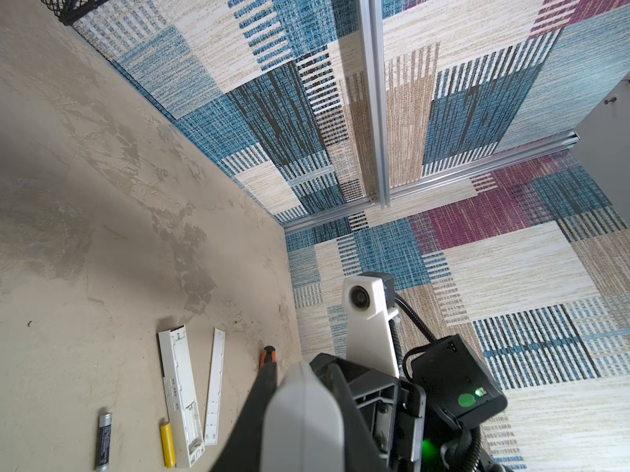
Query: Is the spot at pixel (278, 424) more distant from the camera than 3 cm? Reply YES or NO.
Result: YES
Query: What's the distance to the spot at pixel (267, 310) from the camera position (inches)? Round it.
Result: Roughly 27 in from the viewpoint.
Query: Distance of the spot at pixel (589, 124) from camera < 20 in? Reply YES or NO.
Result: NO
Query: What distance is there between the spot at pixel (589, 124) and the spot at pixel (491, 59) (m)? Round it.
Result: About 0.49 m, straight-line.
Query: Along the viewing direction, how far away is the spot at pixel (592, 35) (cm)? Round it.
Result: 53 cm.
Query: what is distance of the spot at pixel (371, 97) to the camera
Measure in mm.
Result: 497 mm from the camera.
